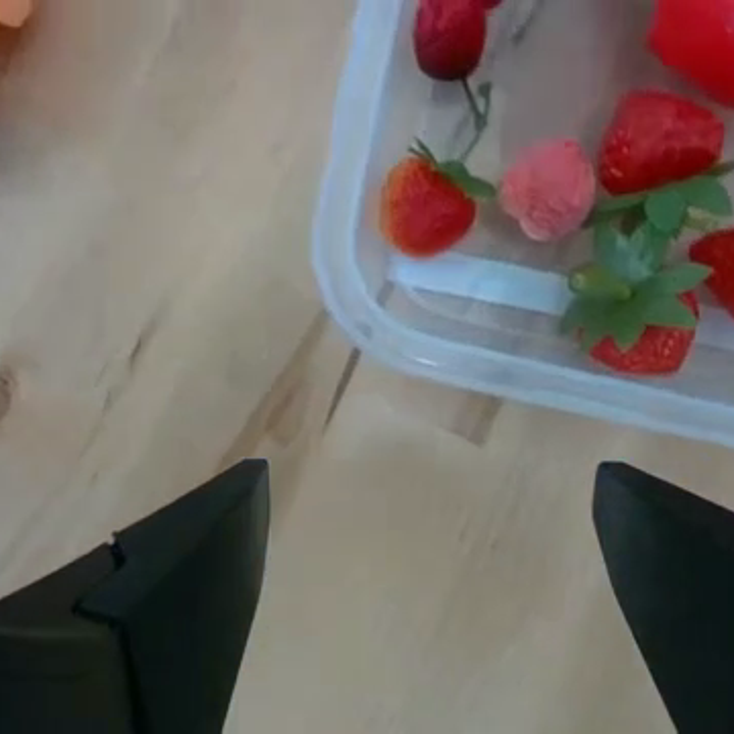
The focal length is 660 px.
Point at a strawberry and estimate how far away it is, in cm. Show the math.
Pixel: (435, 192)
Endpoints: (396, 248), (457, 161)
Size in the image = sqrt((457 - 396)^2 + (248 - 161)^2) = 106 px
Physical size: about 2.8 cm
Distance from the camera = focal length * physical size / size in the image = 660 * 2.8 / 106 = 17.4 cm
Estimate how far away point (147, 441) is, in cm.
18.0
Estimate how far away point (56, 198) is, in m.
0.179
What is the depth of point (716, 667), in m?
0.075
